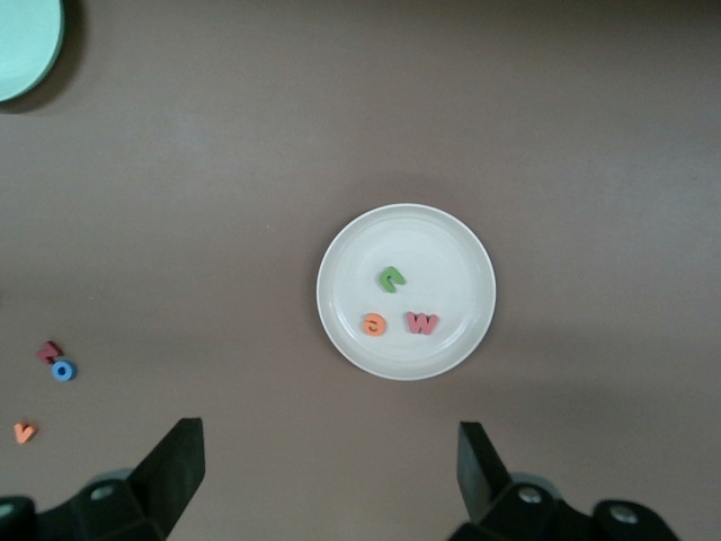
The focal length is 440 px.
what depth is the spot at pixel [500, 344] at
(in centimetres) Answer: 50.9cm.
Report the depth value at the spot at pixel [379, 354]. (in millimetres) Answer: That's 509mm.
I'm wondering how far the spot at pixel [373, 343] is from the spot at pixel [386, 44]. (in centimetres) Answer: About 33.6cm.
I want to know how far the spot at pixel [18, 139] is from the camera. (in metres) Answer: About 0.513m.
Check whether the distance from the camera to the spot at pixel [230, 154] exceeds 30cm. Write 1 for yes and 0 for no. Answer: 1
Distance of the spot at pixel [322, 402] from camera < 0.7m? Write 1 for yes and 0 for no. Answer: 1
